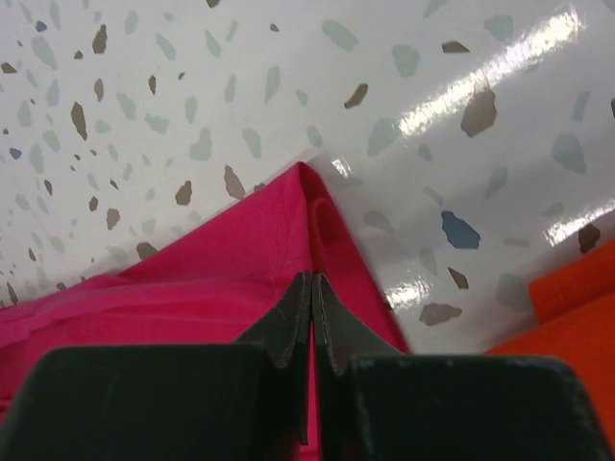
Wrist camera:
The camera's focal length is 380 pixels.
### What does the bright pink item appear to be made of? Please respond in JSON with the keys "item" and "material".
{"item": "bright pink item", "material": "fabric"}

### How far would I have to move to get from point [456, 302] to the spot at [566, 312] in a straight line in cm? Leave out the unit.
5.0

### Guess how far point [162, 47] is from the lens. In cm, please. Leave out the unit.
21.3

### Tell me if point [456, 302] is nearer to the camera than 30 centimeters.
Yes

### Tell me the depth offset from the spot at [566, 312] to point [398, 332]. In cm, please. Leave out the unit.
6.1

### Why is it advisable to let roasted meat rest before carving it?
Resting allows the meat to retain more of its juices when it is carved.

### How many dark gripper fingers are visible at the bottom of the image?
There are two dark gripper fingers visible.

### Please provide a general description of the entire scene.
The photograph looks down on a pale, glossy surface speckled with grey and brown chips, on which a piece of bright pink cloth is lying. An orange item enters the frame at the lower right. Two dark gripper fingers extend from the bottom edge over the pink cloth, and light reflects off the surface.

